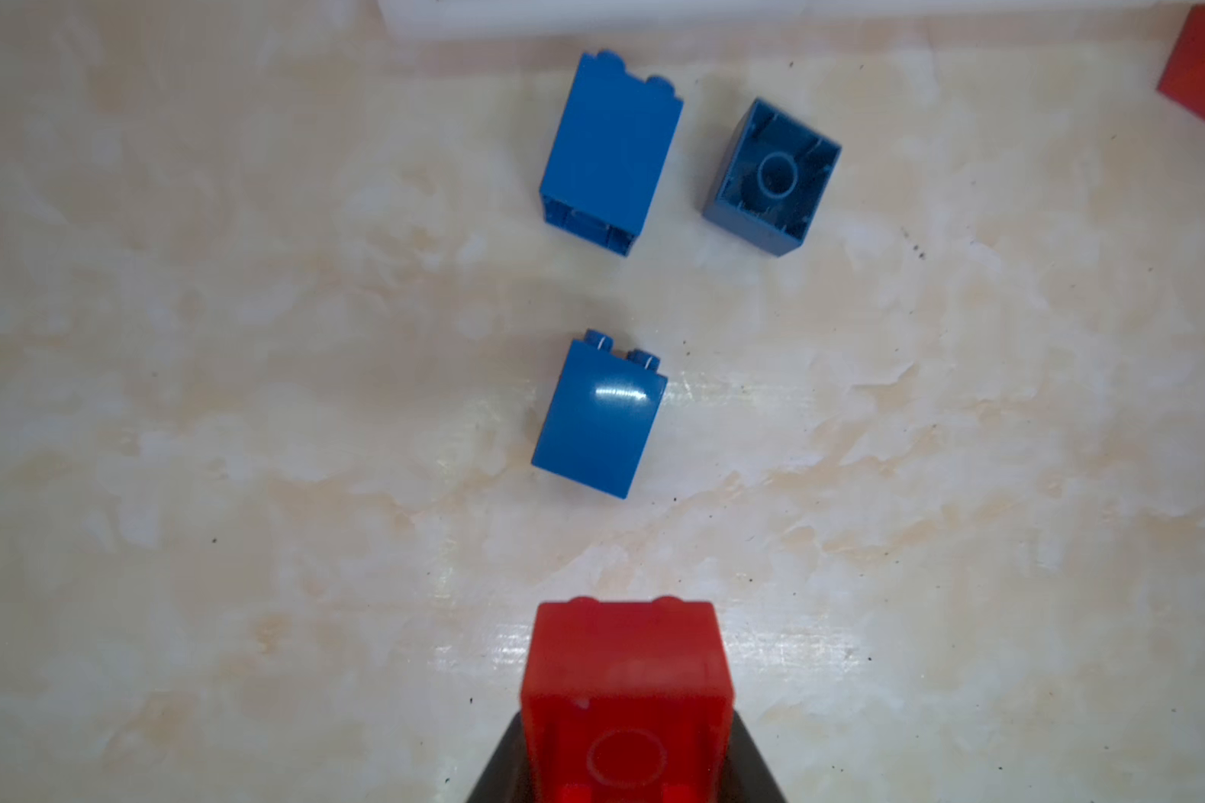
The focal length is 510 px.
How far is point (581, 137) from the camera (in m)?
0.144
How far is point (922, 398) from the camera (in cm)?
19.8
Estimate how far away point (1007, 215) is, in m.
0.192
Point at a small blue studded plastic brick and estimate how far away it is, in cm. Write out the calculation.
Location: (611, 390)
Opposite edges: (577, 481), (621, 358)
Apparent size = sqrt((621 - 577)**2 + (481 - 358)**2) = 131 px
Physical size ~ 3.7 cm
Depth = focal length * physical size / apparent size = 510 * 3.7 / 131 = 14.4 cm
